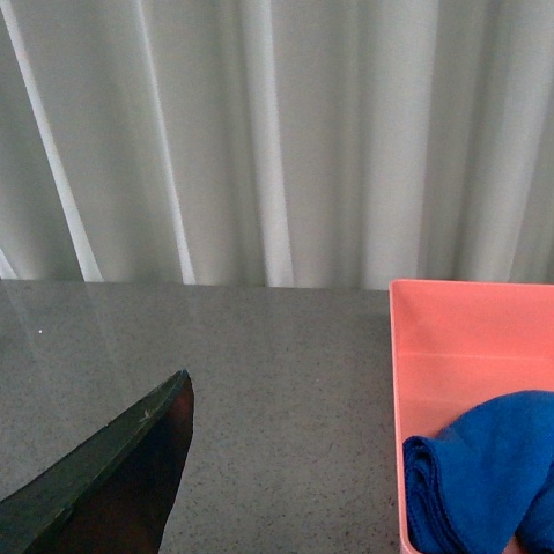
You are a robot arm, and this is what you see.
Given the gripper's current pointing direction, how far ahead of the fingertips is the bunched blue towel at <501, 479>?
168 millimeters
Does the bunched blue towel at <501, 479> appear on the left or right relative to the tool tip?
right
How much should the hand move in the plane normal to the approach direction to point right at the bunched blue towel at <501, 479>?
right by 124 millimeters, down by 256 millimeters
